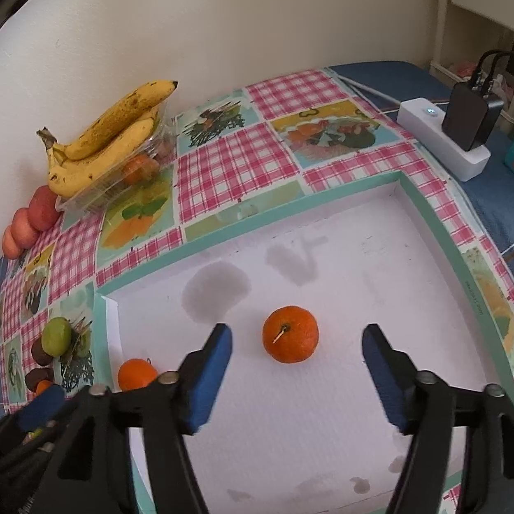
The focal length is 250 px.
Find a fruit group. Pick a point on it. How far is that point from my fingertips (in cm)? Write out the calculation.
Where the fingertips would meet: at (297, 333), depth ≈ 12.9 cm
Fruit group: at (290, 332), depth ≈ 13.5 cm
Ahead = object depth − fingertip depth = 13.5 − 12.9 = 0.6 cm
Right of the fingertips ≈ -0.4 cm
Down from the fingertips ≈ 0.1 cm
Total distance = √(ahead² + right² + down²) = √(0.6² + (-0.4)² + 0.1²) = 0.7 cm
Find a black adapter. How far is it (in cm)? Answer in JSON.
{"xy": [471, 117], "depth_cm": 15.0}
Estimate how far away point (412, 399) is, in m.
0.065
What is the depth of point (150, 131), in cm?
21.8
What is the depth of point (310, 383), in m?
0.146
